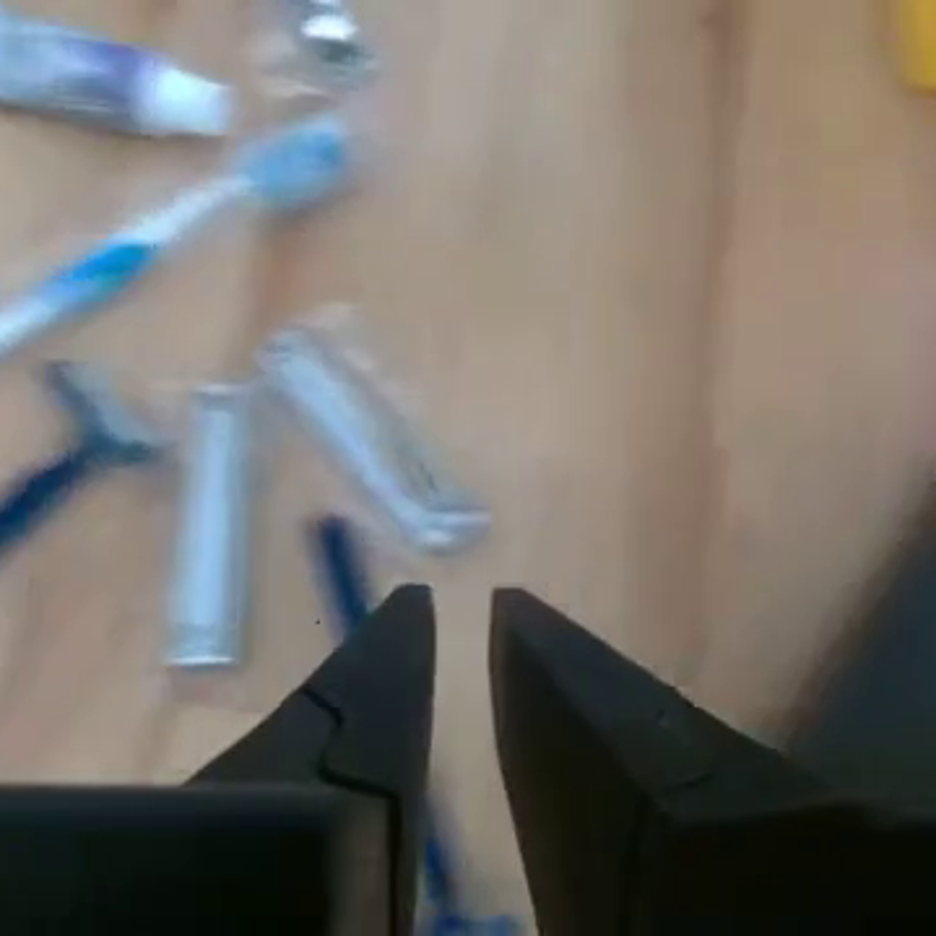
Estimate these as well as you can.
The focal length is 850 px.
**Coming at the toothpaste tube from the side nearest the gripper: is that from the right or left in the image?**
right

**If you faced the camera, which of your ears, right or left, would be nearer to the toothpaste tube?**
right

